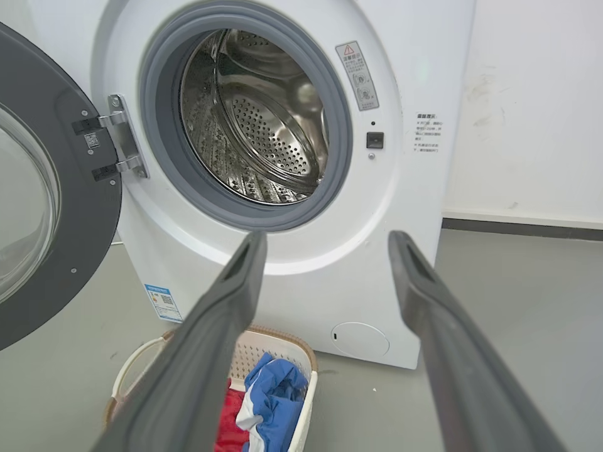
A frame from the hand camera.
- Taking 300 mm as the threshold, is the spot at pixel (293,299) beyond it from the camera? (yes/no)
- Yes
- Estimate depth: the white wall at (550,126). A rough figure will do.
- 801 mm
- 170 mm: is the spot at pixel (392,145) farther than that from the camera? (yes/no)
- Yes
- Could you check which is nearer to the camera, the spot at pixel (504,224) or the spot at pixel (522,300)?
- The spot at pixel (522,300)
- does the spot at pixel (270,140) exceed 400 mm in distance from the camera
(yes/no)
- Yes
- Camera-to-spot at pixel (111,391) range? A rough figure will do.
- 668 mm
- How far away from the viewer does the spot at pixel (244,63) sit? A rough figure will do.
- 793 mm
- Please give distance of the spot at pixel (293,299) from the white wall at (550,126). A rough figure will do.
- 843 mm
